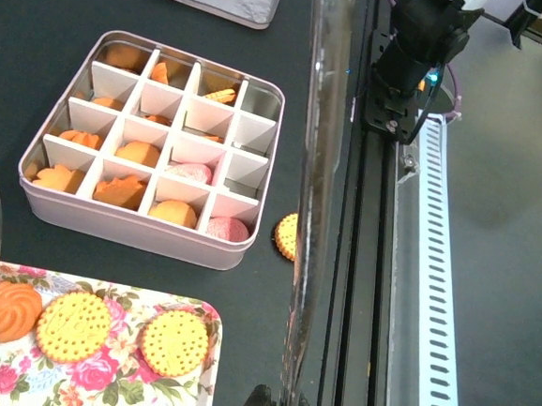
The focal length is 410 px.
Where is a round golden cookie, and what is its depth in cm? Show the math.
Pixel: (173, 339)
Endpoints: (141, 351), (208, 335)
Span in the image = sqrt((208 - 141)^2 + (351 - 335)^2) = 69 px
Physical span: about 4.8 cm
Distance = focal length * physical span / span in the image = 410 * 4.8 / 69 = 28.5 cm
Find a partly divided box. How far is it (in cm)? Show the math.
Pixel: (154, 143)
Endpoints: (48, 116), (268, 179)
Span in the image = sqrt((268 - 48)^2 + (179 - 116)^2) = 229 px
Physical span: about 18.5 cm
Distance = focal length * physical span / span in the image = 410 * 18.5 / 229 = 33.1 cm
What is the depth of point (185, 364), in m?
0.29
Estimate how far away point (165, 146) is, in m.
0.34
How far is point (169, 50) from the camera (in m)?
0.39
